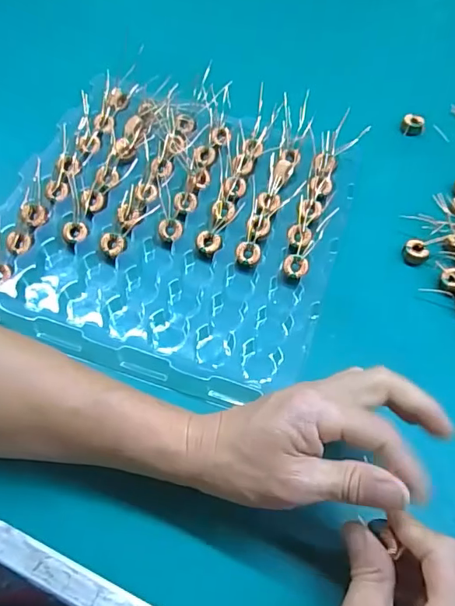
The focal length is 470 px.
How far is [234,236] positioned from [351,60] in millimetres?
864

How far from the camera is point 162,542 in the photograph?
0.29 metres

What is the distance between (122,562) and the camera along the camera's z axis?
0.28 metres

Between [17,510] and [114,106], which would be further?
[114,106]

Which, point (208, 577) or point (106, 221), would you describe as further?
point (106, 221)

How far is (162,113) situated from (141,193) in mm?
95

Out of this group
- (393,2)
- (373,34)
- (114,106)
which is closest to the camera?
(114,106)

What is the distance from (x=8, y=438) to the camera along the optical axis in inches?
11.10

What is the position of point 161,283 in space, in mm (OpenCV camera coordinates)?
(-56, -15, 390)

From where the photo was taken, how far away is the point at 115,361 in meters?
0.35

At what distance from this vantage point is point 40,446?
0.28 meters

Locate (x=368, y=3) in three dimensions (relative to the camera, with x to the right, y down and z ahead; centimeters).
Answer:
(27.4, -58.6, 96.7)

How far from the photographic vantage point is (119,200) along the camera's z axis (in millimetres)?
417

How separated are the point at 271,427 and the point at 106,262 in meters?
0.22

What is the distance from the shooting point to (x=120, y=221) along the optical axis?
0.41 metres

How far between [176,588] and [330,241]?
289 mm

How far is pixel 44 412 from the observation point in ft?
0.91

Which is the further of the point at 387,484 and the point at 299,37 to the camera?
the point at 299,37

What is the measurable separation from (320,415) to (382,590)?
97 mm

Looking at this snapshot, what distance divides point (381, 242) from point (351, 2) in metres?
0.81

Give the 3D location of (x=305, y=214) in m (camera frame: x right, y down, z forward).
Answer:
(0.068, -0.078, 0.425)

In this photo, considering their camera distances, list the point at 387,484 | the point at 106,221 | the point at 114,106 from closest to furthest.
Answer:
the point at 387,484, the point at 106,221, the point at 114,106

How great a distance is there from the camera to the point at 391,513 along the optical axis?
0.849 feet
